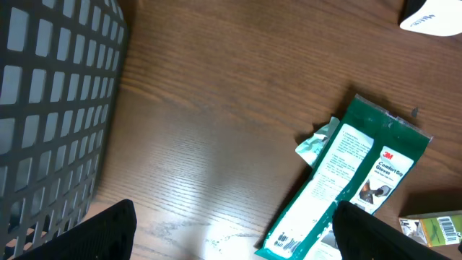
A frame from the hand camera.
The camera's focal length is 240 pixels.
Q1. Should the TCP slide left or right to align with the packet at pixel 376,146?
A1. Right

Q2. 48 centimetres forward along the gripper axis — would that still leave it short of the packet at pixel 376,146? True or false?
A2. False

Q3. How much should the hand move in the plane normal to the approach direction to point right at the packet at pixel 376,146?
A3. 21.0 centimetres to the right, then 9.8 centimetres down

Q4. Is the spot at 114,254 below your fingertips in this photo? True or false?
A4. True

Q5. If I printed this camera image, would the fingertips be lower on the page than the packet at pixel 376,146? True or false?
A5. True

